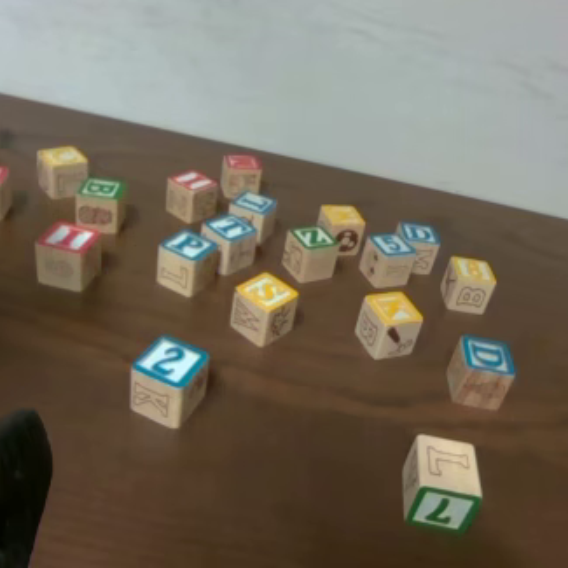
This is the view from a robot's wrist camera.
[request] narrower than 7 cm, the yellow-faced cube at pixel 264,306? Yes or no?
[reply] yes
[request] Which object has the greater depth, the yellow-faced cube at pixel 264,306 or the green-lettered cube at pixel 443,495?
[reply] The yellow-faced cube is further.
